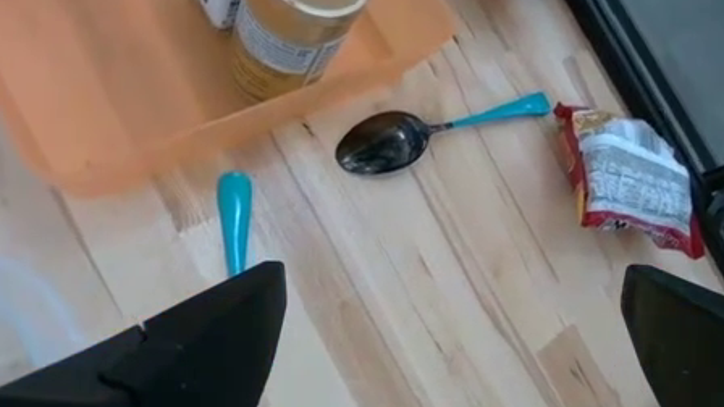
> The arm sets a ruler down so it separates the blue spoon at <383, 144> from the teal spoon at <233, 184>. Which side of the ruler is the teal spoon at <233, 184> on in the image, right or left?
left
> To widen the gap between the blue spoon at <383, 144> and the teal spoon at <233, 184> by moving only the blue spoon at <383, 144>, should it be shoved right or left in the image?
right
